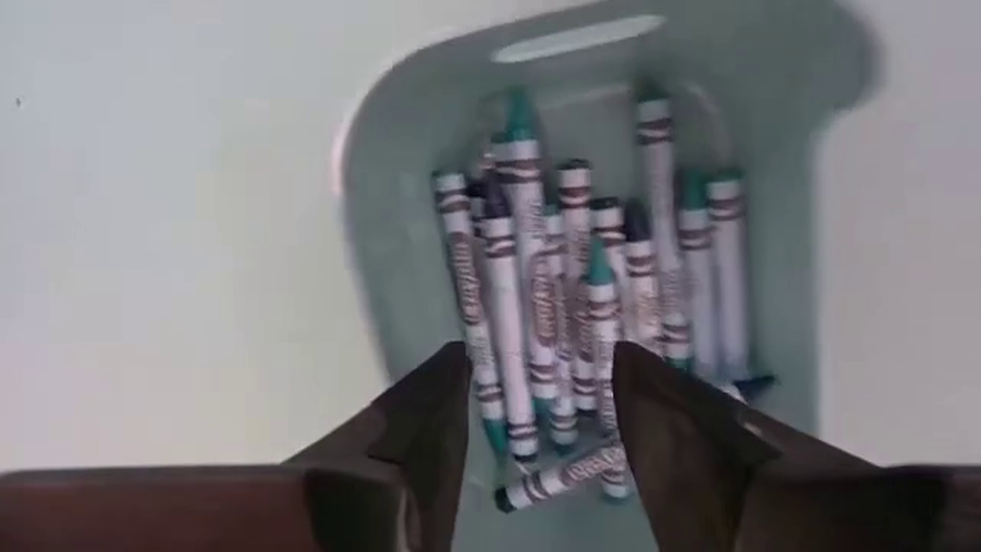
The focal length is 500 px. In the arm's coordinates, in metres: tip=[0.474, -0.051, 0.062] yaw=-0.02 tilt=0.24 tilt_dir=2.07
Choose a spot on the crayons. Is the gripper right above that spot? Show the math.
Crayons: at (528, 331)
Where the gripper would land: (545, 332)
Gap right in the picture ≈ -0.005 m
Gap up in the picture ≈ 0.000 m
Picture right, in the arm's axes = (cos(yaw), sin(yaw)) = (cos(-0.02), sin(-0.02)) = (1.000, -0.020)
Picture up, in the arm's axes = (-sin(yaw), cos(yaw)) = (0.020, 1.000)
Move = gap right × picture right + gap up × picture up = -0.005 × (1.000, -0.020) + 0.000 × (0.020, 1.000) = (-0.005, 0.000) m
Goal = tip + move = (0.474, -0.051) + (-0.005, 0.000) = (0.469, -0.051) m
Distance to move = √((-0.005)² + 0.000²) = 0.005 m
Lined up (within 0.02 m)? 0.005 < 0.02, so yes
